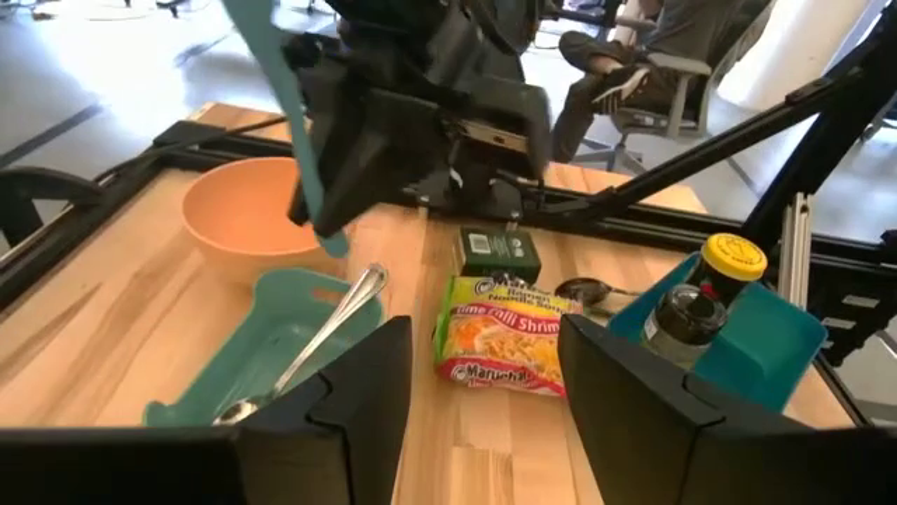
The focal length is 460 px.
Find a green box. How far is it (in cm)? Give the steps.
Pixel: (499, 248)
Opposite edges: (464, 256), (537, 256)
Size in the image = 537 - 464 = 73 px
Physical size ≈ 7.7 cm
Depth = focal length · physical size / size in the image = 460 · 7.7 / 73 = 48.5 cm
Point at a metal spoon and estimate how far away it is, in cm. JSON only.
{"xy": [367, 286], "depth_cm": 34.7}
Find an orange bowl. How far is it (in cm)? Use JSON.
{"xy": [259, 212], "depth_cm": 44.4}
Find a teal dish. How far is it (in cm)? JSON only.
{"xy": [268, 358], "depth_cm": 35.4}
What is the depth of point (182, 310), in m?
0.381
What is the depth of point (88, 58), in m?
2.782
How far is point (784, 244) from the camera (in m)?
0.512
